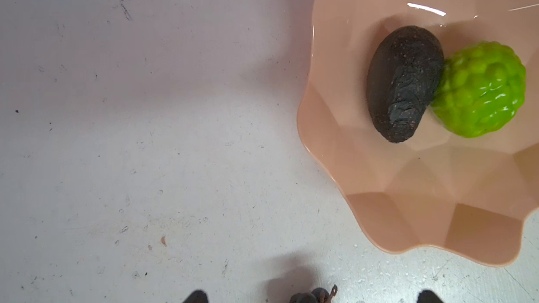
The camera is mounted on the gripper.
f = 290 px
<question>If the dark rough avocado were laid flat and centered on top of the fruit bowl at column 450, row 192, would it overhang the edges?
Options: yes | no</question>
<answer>no</answer>
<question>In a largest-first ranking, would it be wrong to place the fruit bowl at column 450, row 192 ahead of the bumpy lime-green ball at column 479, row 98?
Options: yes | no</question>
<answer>no</answer>
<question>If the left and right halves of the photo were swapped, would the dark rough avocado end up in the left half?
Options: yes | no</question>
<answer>yes</answer>
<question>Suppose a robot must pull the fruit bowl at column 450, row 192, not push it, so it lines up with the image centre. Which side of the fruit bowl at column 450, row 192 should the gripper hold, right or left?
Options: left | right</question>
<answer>left</answer>
